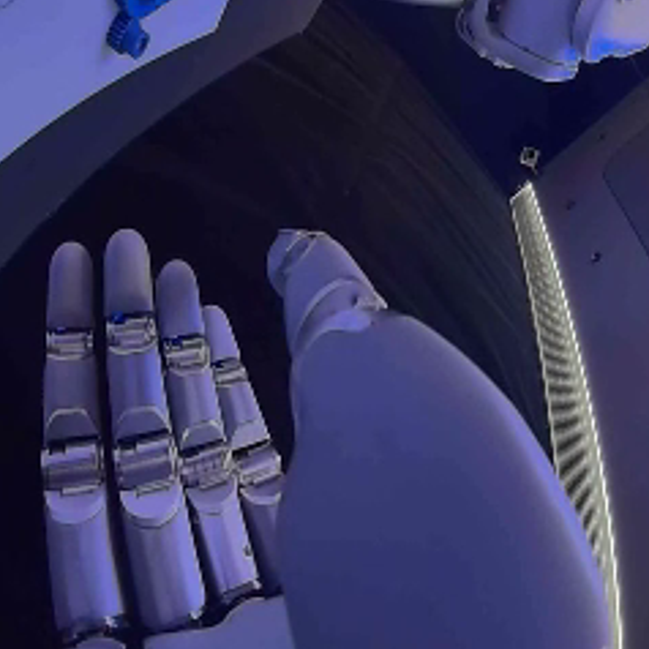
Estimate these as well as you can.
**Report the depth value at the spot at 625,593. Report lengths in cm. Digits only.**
87.3

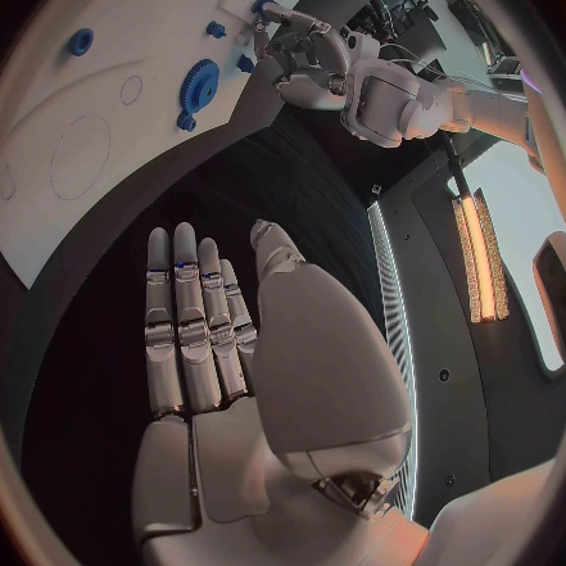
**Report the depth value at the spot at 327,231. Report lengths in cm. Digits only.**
125.9

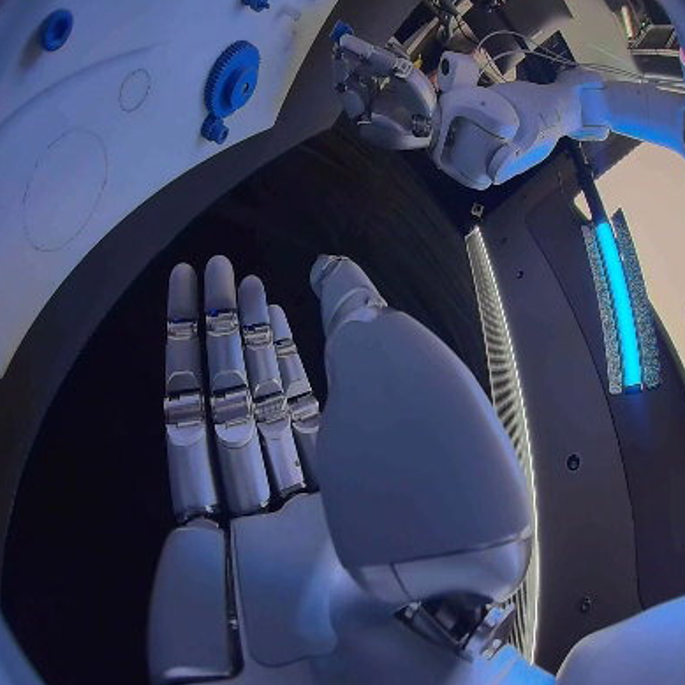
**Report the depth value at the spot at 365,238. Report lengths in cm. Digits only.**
105.5

